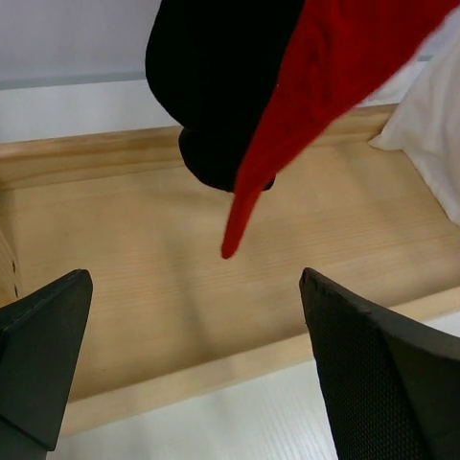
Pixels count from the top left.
> Operator question: is the white cloth bag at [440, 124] to the gripper's left in this view? Yes or no?
no
> What is the projected distance from the fingertips to the white cloth bag along the approach direction? Reply in plain English.
The along-axis distance from the fingertips to the white cloth bag works out to 25.8 centimeters.
